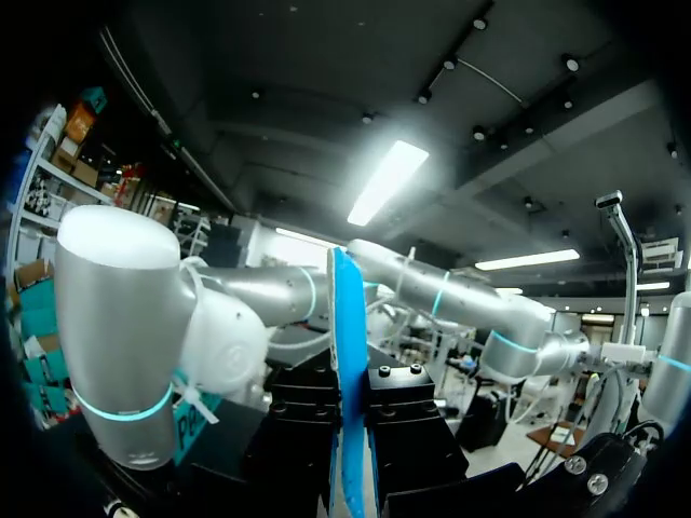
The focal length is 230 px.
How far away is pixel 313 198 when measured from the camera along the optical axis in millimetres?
4026

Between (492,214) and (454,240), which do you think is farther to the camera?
(454,240)

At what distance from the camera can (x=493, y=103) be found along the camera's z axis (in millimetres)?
1311

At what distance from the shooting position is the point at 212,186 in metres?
3.418

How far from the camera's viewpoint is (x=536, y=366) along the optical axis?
1.104ft

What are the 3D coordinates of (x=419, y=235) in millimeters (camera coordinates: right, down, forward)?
(1319, -583, 4339)

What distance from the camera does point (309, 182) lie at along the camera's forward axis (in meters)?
3.573

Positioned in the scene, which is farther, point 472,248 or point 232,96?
point 472,248

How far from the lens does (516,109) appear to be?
1243 millimetres

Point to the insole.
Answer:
[348, 324]

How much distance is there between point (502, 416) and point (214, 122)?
4836 mm

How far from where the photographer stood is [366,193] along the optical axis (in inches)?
92.40

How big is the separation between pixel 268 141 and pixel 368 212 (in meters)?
1.750

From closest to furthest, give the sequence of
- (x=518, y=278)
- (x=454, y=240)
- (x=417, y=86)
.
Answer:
1. (x=417, y=86)
2. (x=454, y=240)
3. (x=518, y=278)

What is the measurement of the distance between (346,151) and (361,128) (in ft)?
1.479

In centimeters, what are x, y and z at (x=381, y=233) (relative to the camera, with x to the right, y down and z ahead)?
(58.2, -63.1, 448.5)

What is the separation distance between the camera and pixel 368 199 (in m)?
2.444

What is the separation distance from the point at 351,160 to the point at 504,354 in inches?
113.06
